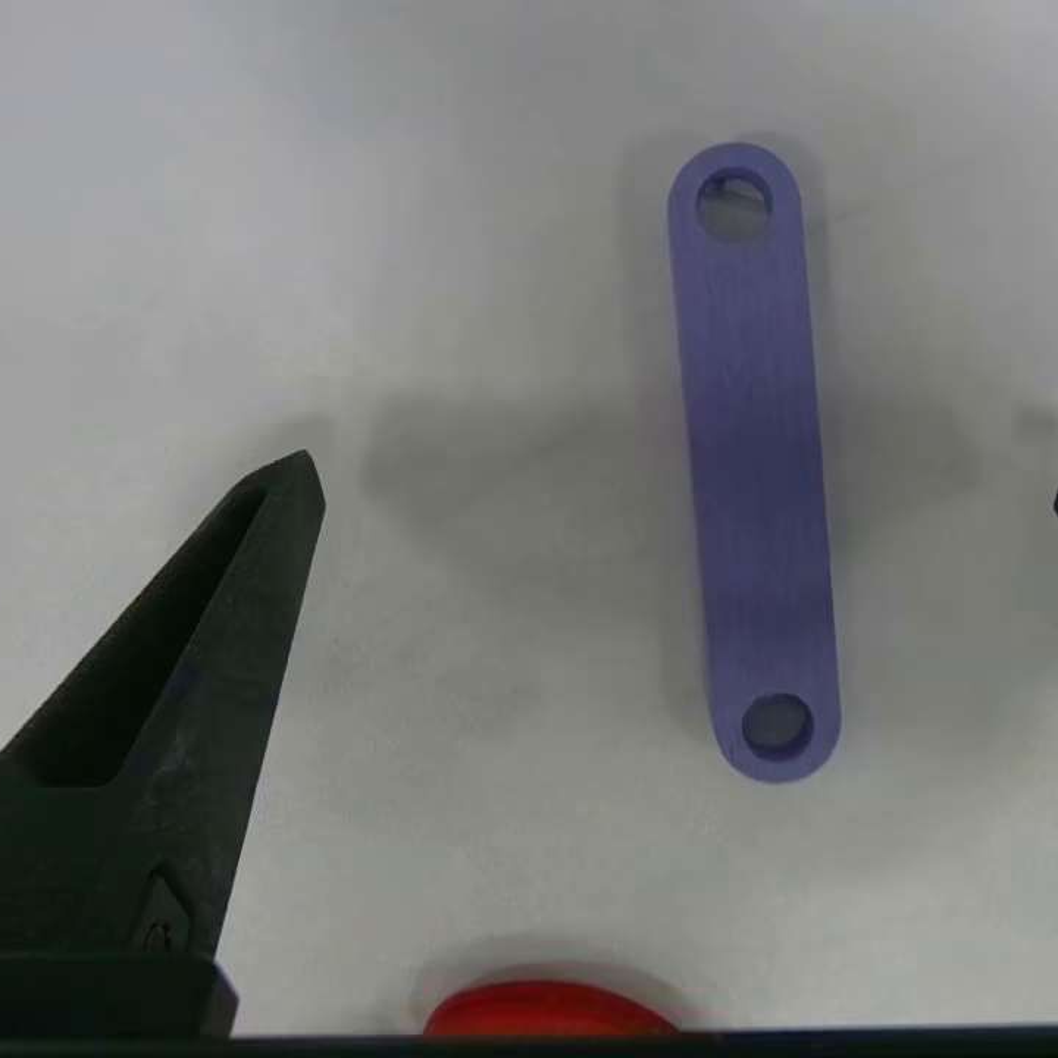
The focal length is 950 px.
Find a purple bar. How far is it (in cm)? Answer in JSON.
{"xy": [742, 299], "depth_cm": 12.8}
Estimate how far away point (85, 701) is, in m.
0.080
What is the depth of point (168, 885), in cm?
7.7
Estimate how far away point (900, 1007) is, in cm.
14.5
